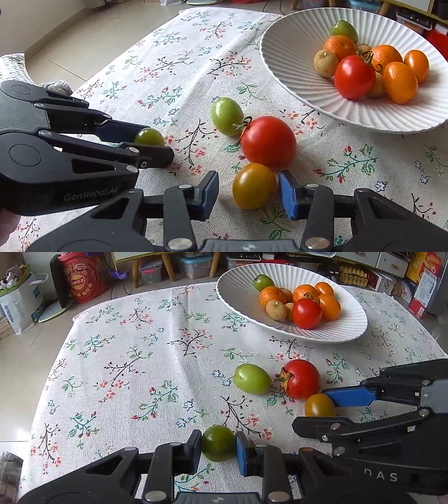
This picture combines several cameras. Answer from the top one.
**Question:** Jaw opening for the small orange tomato seen at column 254, row 186?
**Answer:** 3cm.

**Question:** how far away is the small orange tomato seen at column 254, row 186 from the camera in this shot
**Answer:** 14cm.

**Question:** Tell me: the white ribbed bowl seen at column 300, row 34 or the big red tomato seen at column 268, row 142, which is nearer the camera?
**Answer:** The big red tomato.

